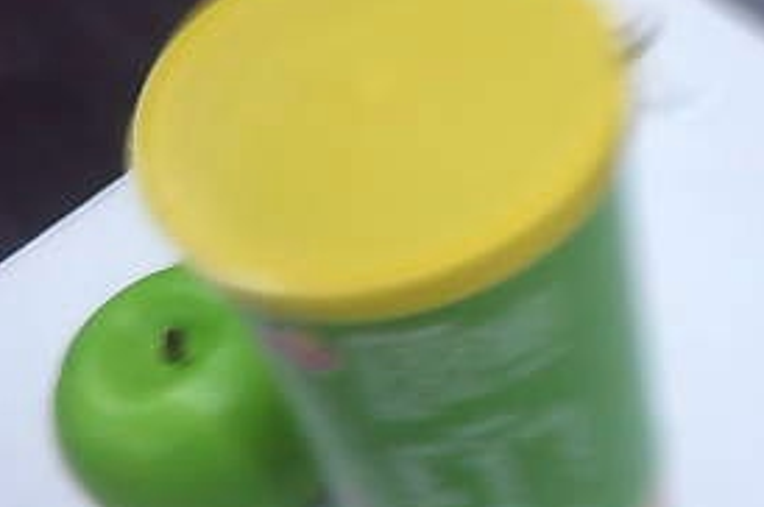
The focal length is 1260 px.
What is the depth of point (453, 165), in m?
0.165
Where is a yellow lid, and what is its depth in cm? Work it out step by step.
Location: (380, 118)
Endpoints: (164, 229), (601, 11)
Apparent size = sqrt((601 - 164)**2 + (229 - 11)**2) = 488 px
True size ~ 6.6 cm
Depth = focal length * true size / apparent size = 1260 * 6.6 / 488 = 17.0 cm
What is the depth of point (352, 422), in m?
0.188
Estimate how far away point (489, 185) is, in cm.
16.2
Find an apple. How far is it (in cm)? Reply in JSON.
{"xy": [177, 433], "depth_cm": 32.5}
